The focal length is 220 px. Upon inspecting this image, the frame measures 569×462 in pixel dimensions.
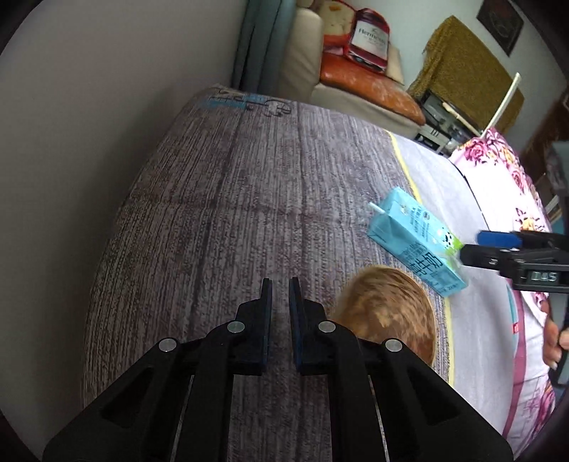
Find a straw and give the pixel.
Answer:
[376, 209]

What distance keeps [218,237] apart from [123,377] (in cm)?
13.0

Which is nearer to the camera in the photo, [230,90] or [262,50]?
[230,90]

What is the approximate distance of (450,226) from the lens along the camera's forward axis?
0.251m

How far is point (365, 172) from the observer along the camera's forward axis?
0.837 feet

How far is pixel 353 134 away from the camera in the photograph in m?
0.297

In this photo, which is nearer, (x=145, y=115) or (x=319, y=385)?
(x=319, y=385)

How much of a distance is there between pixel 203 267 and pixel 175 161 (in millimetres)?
116

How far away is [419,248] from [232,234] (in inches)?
6.44

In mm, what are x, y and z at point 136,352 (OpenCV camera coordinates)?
(-96, 82, 108)

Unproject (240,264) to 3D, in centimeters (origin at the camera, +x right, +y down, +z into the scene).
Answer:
(-2.9, 2.4, 16.0)

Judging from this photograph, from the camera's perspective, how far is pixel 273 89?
821mm

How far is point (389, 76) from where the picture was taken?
0.983 metres

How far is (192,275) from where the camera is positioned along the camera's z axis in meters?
0.147

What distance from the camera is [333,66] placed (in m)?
0.815

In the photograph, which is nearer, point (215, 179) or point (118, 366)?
point (118, 366)

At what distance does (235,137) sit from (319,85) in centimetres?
85.4

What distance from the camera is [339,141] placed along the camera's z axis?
10.96 inches
